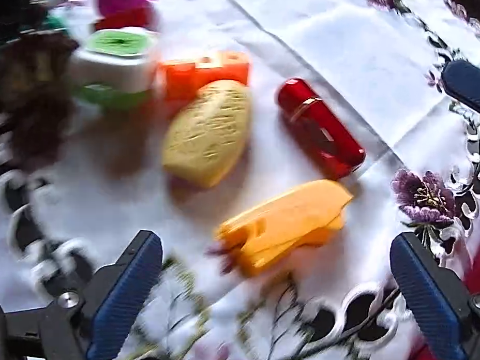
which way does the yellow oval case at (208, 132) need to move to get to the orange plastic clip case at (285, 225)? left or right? right
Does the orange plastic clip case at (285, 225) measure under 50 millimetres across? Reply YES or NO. YES
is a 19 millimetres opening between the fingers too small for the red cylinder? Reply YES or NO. YES
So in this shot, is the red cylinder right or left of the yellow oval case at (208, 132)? right
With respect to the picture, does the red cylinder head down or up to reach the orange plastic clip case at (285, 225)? down
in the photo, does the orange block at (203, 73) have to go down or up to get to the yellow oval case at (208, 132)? down
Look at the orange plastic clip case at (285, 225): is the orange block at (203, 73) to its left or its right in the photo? left
